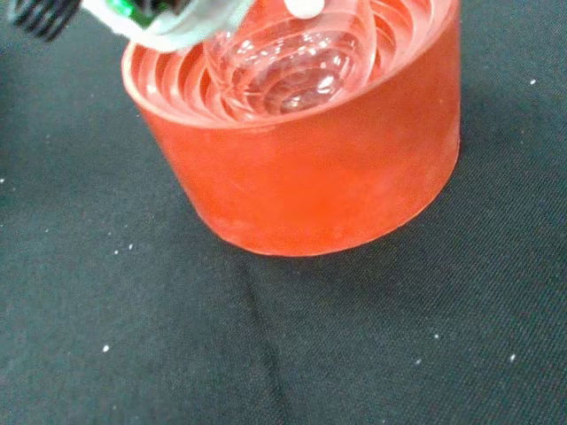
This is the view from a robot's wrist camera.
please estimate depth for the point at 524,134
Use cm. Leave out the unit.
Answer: 17
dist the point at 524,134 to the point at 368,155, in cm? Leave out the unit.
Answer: 6
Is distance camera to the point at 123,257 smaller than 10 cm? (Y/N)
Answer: N.
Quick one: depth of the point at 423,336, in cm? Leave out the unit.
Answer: 13
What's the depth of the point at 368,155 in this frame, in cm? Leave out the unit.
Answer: 13
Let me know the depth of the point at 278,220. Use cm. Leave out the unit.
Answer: 15
